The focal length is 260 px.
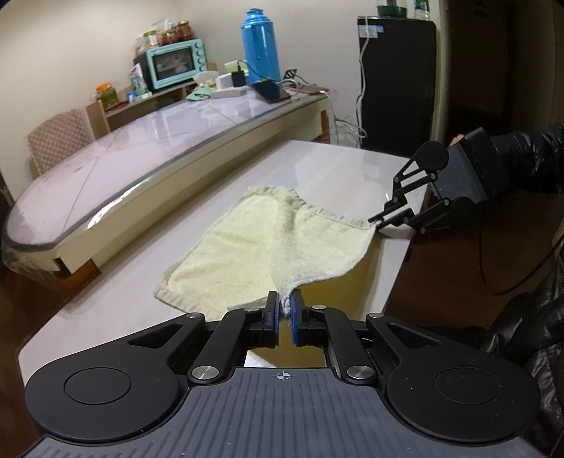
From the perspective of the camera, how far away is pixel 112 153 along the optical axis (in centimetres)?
58.3

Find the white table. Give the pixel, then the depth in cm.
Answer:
(116, 306), 30.5 cm

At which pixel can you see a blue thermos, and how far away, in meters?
(259, 42), 0.764 meters

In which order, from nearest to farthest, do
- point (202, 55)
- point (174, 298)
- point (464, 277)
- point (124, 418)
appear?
1. point (124, 418)
2. point (174, 298)
3. point (464, 277)
4. point (202, 55)

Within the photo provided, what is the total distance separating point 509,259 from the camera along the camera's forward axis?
1.03 metres

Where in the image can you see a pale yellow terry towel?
(254, 246)

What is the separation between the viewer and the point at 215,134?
0.53 m

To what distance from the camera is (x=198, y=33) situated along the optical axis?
4.584 ft

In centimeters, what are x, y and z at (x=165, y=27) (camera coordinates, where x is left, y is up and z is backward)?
(80.6, 140.7, -124.4)

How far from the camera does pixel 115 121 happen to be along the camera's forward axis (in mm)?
1203

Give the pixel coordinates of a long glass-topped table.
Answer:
(176, 140)

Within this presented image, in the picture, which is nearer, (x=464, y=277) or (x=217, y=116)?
(x=217, y=116)

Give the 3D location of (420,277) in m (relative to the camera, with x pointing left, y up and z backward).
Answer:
(-0.614, -0.198, -1.065)

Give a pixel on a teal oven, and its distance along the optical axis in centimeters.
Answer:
(176, 63), 139.0 centimeters

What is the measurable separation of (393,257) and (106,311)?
1.308ft

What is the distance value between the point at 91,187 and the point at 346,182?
50.6 cm

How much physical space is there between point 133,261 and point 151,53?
5.086 ft

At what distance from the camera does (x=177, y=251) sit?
15.12 inches

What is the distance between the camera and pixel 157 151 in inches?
19.90

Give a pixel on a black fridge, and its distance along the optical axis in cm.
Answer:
(394, 81), 76.7 cm

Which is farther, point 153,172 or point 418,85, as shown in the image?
point 418,85

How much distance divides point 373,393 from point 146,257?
412 millimetres

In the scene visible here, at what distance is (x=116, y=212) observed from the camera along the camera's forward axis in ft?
1.21
